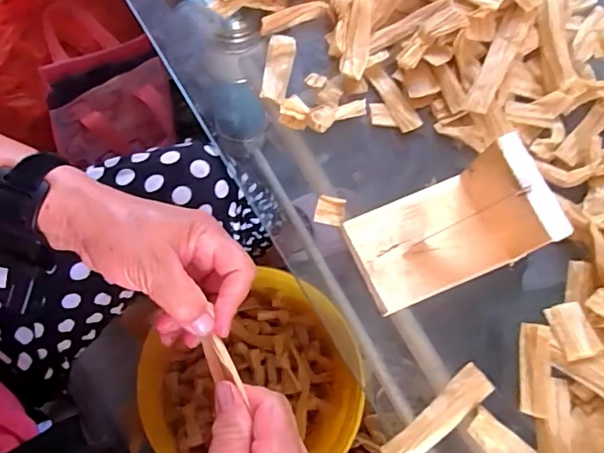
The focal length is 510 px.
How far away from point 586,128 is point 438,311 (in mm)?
426

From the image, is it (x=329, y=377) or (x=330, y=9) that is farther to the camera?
(x=329, y=377)

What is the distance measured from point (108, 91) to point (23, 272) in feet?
1.342

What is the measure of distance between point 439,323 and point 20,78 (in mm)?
735

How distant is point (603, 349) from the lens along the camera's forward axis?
0.391m

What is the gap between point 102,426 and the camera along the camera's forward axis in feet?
2.480

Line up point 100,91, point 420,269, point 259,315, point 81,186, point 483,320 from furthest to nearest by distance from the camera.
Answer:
point 483,320 → point 259,315 → point 100,91 → point 420,269 → point 81,186

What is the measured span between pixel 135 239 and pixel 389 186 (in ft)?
0.726

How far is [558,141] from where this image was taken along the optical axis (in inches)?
17.34

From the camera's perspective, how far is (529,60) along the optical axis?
46.3cm

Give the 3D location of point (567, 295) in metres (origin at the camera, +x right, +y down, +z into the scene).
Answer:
(0.201, 0.052, 0.419)

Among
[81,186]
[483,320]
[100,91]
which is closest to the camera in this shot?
[81,186]

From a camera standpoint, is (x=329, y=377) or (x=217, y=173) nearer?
(x=217, y=173)

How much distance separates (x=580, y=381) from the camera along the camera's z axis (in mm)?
389

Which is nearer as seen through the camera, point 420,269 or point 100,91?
point 420,269

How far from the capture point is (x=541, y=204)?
35.4 cm

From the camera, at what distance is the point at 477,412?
0.388 meters

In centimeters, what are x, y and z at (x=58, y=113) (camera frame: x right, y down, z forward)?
(-30.8, -14.3, 60.6)

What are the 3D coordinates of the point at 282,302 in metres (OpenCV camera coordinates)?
(-0.029, 0.105, 0.720)

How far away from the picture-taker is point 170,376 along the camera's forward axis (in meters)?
0.694

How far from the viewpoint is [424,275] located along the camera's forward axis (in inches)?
15.79

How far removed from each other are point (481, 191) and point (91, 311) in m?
0.331

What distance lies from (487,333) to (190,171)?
553 mm
